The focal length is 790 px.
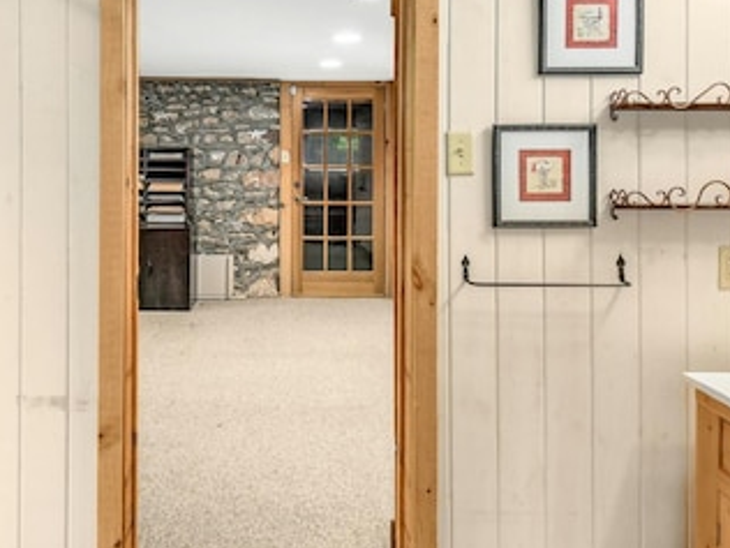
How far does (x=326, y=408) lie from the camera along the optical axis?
4443mm

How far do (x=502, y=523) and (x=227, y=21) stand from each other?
12.3ft

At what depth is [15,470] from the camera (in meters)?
2.18

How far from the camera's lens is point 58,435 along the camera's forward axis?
2185 mm

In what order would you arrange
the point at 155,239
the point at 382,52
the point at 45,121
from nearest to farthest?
the point at 45,121, the point at 382,52, the point at 155,239

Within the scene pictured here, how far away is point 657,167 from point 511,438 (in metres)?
0.85

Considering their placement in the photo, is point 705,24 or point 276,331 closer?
point 705,24

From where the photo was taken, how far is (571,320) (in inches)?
87.4

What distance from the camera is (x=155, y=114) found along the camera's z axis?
773cm

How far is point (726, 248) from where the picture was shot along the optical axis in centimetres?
222

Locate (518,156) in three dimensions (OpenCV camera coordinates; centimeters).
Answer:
(42, -32, 216)

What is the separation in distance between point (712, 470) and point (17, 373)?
1.83m

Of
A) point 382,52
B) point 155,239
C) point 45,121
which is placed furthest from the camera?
point 155,239

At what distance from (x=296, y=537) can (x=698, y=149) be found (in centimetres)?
189

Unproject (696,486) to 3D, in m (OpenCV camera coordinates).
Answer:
(0.84, 0.54, 2.05)

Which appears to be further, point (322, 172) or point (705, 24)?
point (322, 172)

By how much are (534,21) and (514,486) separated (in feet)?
4.23

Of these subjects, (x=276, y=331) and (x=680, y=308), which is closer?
(x=680, y=308)

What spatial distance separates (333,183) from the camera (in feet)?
26.4

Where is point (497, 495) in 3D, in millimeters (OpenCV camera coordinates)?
(369, 615, 2236)

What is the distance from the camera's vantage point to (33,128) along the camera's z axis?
213 centimetres

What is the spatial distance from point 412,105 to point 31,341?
1.24 meters

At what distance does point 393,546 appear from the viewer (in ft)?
8.26
